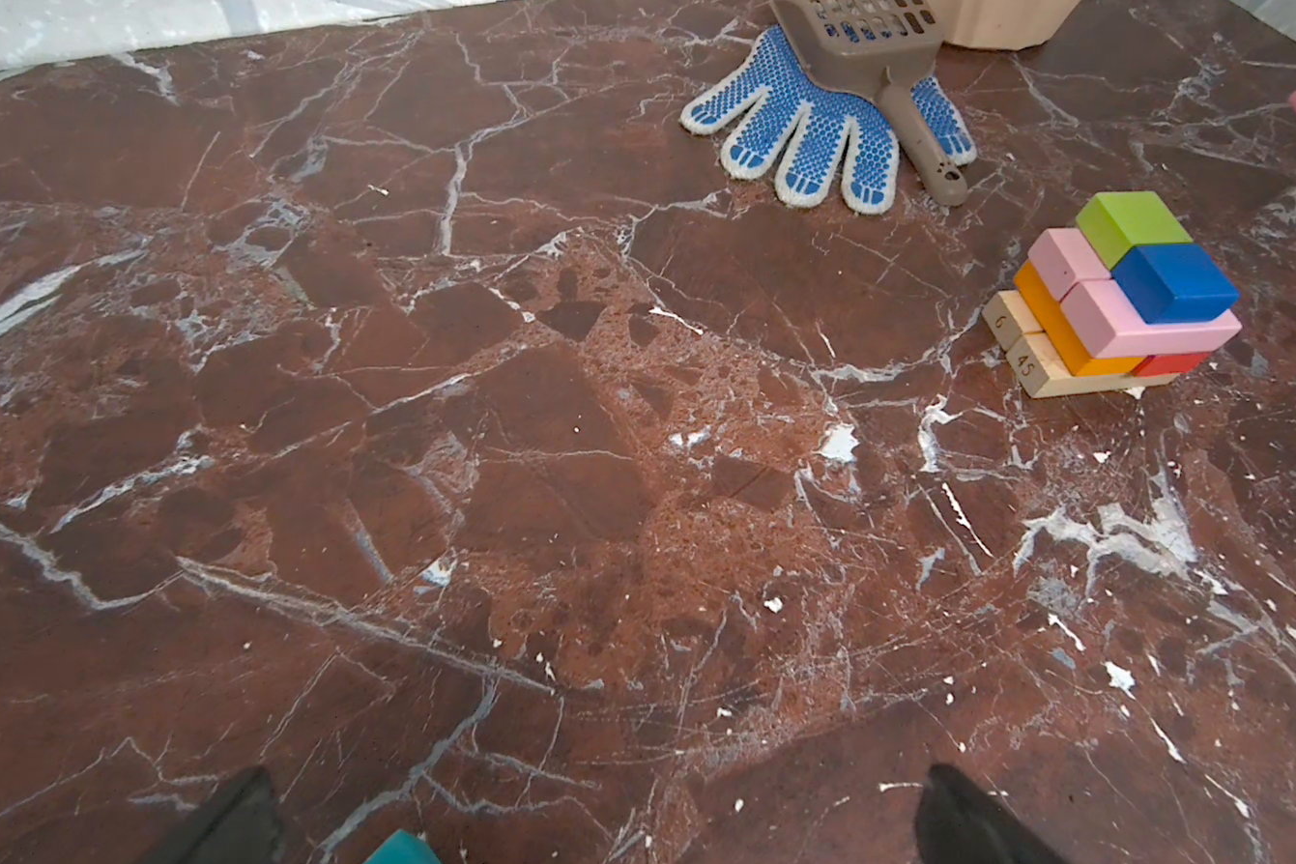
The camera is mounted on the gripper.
### Verify: width of the blue cube seen at 1170,277 > 0.015 m? Answer yes or no.
Yes.

### How far does the green cube seen at 1125,221 sit from the blue dotted glove seen at 803,116? I need it in m.
0.179

